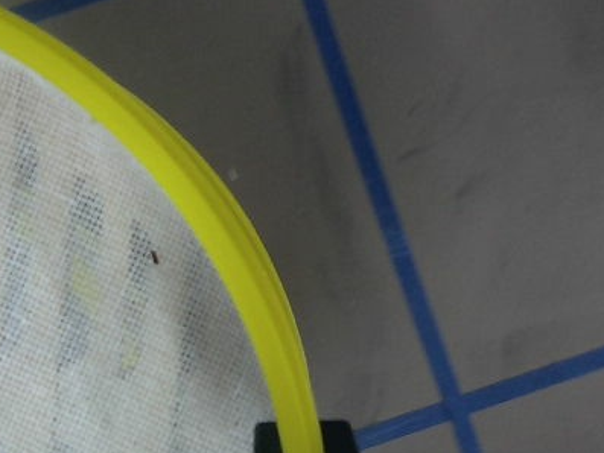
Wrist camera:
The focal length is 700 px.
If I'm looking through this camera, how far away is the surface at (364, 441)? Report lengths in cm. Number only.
33.4
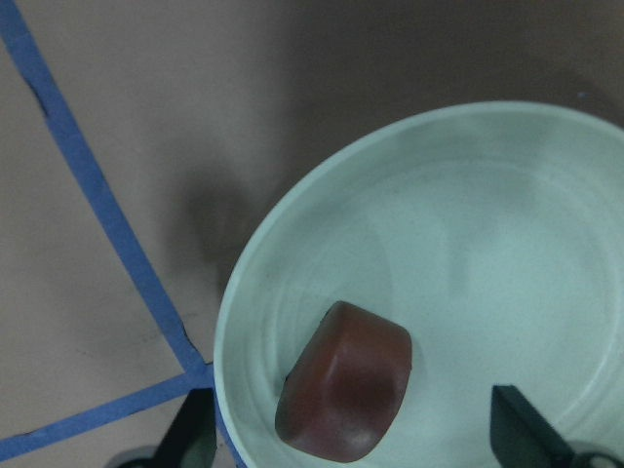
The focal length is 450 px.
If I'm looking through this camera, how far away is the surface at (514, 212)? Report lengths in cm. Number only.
18.0
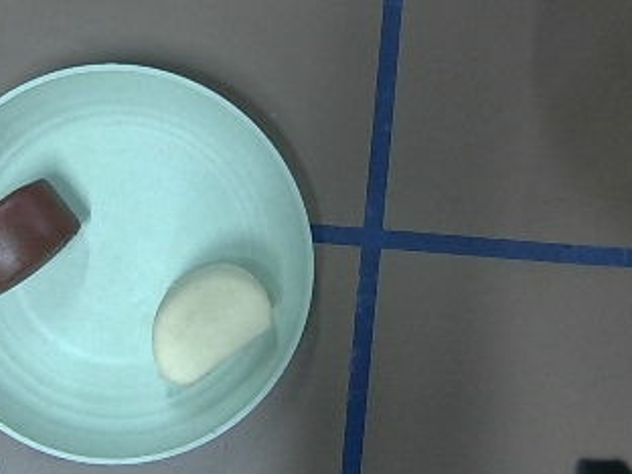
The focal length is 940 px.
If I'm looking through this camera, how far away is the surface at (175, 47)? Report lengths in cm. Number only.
47.4
